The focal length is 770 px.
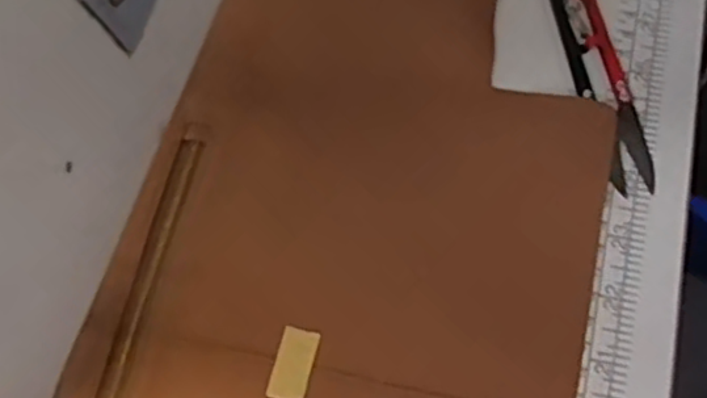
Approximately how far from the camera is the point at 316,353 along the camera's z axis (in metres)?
0.295

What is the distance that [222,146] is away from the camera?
0.326m

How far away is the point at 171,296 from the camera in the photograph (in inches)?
12.32

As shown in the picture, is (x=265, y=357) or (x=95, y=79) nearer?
(x=95, y=79)

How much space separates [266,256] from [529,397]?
0.379 feet

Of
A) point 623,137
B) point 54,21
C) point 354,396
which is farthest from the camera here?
point 623,137

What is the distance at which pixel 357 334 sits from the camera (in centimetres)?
29.9

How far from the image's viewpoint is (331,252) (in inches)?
12.24

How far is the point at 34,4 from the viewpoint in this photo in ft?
0.410

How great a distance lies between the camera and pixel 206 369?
299 millimetres

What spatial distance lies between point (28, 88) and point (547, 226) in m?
0.230

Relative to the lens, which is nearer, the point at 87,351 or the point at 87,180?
the point at 87,180

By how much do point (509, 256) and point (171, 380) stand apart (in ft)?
0.466

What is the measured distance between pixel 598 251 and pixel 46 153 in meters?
0.232

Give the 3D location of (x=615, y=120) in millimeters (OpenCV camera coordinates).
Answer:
(110, -33, 321)

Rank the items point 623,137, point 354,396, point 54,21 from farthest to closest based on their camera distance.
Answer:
point 623,137 > point 354,396 > point 54,21

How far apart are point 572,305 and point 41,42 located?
230 millimetres

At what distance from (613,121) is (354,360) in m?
0.146

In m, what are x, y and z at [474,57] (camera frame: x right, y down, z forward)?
(0.052, -0.061, 0.333)

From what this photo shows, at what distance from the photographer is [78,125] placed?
14.0cm

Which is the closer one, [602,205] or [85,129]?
[85,129]

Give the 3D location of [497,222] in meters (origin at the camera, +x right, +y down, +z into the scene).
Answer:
(0.060, 0.010, 0.316)

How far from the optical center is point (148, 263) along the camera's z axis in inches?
12.61
